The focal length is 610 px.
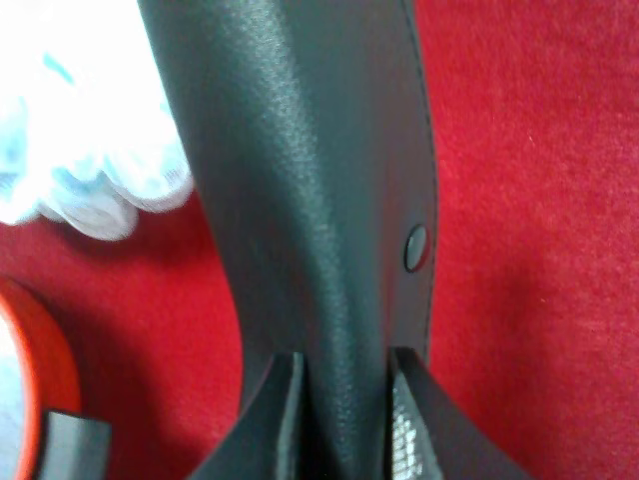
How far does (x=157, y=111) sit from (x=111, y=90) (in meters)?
0.017

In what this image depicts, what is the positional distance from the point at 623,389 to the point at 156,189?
0.246 metres

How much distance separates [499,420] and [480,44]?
0.658ft

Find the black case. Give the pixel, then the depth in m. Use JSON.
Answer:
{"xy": [301, 180], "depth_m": 0.091}

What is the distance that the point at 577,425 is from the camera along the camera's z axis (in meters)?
0.303

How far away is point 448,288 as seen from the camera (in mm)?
311

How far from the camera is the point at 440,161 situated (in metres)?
0.324

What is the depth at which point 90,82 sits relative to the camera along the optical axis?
0.218m

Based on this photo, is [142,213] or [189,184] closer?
[189,184]

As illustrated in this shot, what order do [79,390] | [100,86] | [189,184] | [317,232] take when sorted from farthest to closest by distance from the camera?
[79,390]
[189,184]
[100,86]
[317,232]

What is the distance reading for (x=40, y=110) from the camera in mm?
215

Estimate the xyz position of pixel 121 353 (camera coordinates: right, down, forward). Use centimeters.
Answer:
(-9.5, 5.3, 29.1)

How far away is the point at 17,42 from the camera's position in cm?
20.7

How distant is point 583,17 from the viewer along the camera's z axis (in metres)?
0.349

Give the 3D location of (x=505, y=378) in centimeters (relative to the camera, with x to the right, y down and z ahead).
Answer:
(9.1, 6.8, 30.4)

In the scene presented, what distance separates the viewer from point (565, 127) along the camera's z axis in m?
0.334

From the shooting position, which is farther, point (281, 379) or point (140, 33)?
point (140, 33)

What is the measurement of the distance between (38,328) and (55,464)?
58 millimetres
